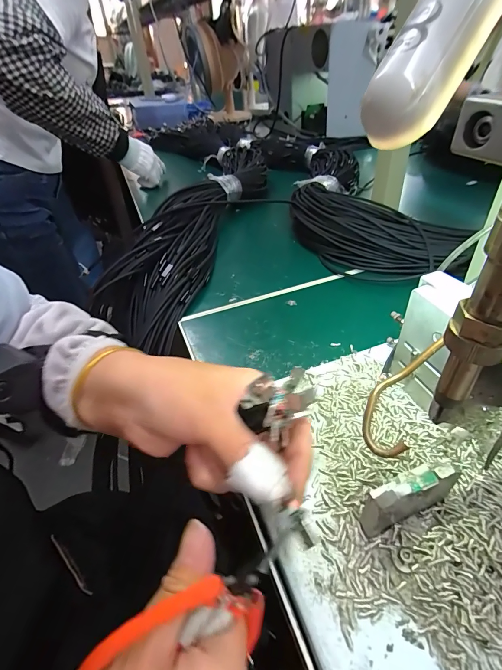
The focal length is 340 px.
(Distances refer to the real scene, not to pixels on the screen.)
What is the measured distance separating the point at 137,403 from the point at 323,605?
13.7 cm

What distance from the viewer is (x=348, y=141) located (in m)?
0.936

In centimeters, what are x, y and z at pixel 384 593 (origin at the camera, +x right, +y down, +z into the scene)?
(6.7, 12.5, 17.5)

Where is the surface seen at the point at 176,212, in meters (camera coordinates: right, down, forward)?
(-0.101, -0.177, 0.476)

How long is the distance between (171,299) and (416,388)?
265 mm

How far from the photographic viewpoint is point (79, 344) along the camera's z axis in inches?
9.38

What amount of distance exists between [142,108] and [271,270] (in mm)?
1227

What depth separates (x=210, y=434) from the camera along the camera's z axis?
0.176 metres

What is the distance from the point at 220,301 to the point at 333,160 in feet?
1.494

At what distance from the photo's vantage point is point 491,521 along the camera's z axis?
18.7 cm

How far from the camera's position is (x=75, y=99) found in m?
0.517

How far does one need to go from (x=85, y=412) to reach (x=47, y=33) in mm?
562

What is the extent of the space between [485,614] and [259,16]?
1.490 m

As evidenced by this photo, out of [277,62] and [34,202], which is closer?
[34,202]

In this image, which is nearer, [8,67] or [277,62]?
[8,67]

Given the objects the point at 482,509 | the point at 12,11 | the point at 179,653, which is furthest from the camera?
the point at 12,11

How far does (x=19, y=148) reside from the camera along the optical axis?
640 millimetres

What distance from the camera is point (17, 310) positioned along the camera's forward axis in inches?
10.73

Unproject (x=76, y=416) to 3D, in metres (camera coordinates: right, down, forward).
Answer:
(-0.111, 0.050, 0.233)

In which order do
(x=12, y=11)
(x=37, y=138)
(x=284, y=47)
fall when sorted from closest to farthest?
(x=12, y=11) < (x=37, y=138) < (x=284, y=47)

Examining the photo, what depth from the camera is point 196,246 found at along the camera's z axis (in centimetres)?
44.5

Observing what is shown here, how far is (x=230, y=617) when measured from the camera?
0.154 m
